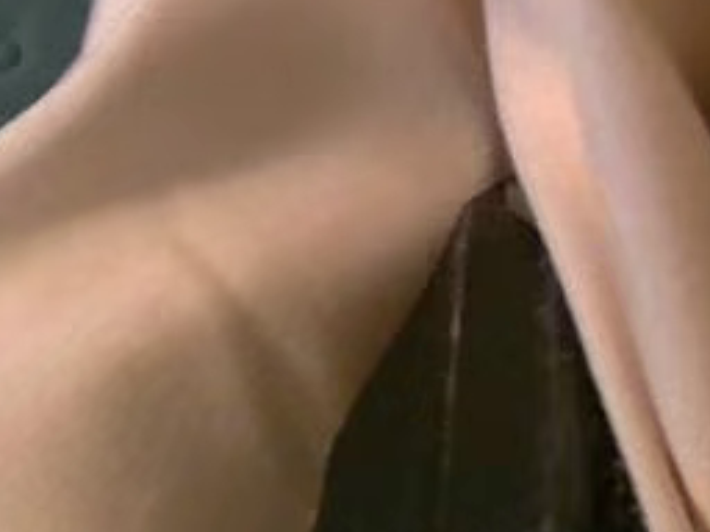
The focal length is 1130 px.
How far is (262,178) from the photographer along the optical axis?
0.085 metres

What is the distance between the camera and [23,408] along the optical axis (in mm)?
77

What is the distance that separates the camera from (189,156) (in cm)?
8.4

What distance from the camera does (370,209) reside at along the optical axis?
0.084 m

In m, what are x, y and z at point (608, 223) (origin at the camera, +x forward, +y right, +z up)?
(0.064, 0.015, 0.002)

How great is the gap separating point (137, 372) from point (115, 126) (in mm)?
17

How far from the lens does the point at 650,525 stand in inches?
2.31

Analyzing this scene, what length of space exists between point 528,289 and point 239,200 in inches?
0.99

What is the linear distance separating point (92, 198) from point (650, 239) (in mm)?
42

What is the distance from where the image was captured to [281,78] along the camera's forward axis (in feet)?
0.267

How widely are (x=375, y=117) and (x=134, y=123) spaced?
0.017 m

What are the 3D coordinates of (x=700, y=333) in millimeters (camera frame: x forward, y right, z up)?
(60, 19, -4)

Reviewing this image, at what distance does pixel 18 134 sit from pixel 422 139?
0.095 feet

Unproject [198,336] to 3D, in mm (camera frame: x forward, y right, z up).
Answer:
(81, -10, -5)

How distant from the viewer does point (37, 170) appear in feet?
0.270

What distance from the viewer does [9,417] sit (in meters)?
0.077

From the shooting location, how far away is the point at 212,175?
85mm
